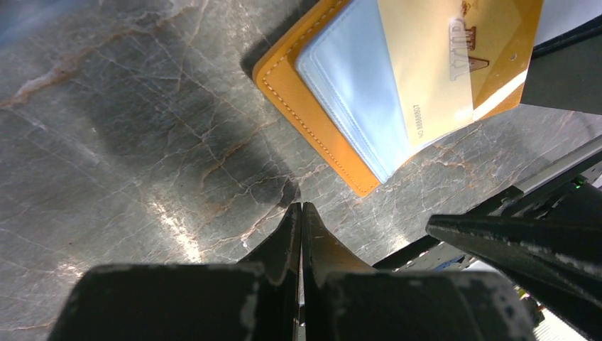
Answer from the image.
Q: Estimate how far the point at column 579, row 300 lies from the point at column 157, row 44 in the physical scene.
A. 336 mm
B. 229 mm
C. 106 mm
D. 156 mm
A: D
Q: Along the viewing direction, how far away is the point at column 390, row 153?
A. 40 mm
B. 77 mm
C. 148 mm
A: C
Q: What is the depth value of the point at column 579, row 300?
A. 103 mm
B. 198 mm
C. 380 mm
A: A
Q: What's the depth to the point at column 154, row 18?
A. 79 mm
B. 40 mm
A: A
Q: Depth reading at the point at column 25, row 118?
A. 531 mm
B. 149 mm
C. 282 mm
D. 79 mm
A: D
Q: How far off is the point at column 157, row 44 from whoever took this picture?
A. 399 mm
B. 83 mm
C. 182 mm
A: B
